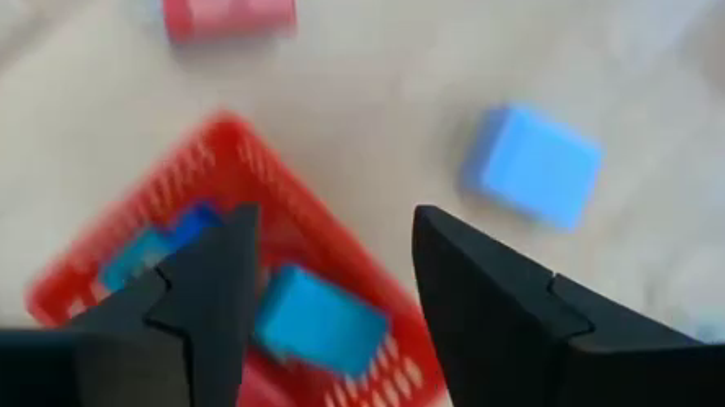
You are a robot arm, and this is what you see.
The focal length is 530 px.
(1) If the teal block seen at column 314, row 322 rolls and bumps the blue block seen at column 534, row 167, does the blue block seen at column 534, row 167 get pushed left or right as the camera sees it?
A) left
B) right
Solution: B) right
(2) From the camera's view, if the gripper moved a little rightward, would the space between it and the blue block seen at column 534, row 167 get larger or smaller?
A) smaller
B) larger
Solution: A) smaller
